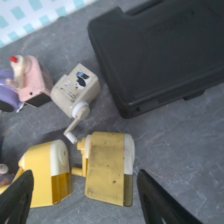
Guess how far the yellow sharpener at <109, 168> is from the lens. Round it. Somewhere near 7 inches.
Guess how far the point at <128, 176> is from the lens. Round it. Somewhere near 7 inches.
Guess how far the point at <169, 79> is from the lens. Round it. Somewhere near 7 inches.
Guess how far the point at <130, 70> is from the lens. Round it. Somewhere near 8 inches.
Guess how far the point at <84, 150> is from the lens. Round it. Somewhere near 7 inches.
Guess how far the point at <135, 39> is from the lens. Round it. Somewhere near 8 inches.
